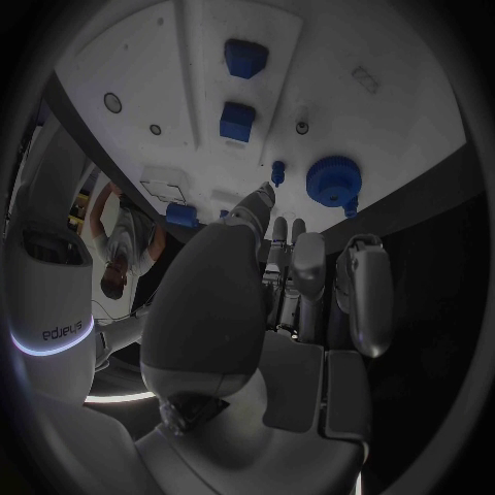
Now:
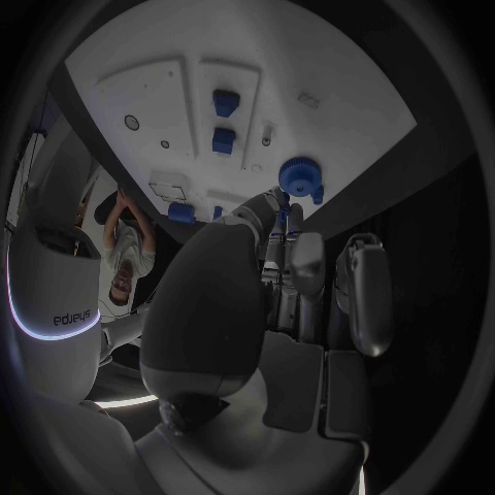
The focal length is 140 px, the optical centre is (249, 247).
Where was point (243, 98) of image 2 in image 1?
[274, 56]
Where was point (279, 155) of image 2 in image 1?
[314, 150]
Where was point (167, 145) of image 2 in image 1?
[158, 131]
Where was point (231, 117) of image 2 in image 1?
[252, 83]
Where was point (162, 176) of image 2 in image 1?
[156, 172]
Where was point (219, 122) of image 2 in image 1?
[231, 93]
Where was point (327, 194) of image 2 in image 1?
[360, 205]
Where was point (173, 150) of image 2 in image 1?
[167, 137]
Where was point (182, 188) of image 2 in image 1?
[179, 187]
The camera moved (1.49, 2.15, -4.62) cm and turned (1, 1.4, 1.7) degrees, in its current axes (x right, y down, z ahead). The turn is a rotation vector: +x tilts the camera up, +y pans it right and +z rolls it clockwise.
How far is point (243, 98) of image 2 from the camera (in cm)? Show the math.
In image 1: (274, 56)
Lens distortion: too large to triangulate
Depth: about 9.5 cm
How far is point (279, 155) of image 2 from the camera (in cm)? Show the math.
In image 1: (314, 150)
Lens distortion: too large to triangulate
Depth: about 15.6 cm
